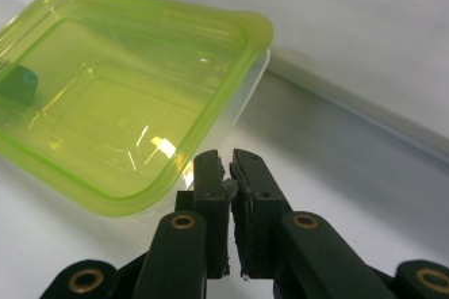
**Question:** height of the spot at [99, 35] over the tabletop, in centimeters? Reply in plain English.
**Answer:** It's 1.8 centimeters up.

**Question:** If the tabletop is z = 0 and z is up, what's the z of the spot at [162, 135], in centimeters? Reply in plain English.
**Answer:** Its height is 0.0 centimeters.

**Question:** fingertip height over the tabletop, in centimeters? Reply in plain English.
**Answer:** The tips are 3.9 centimeters up.

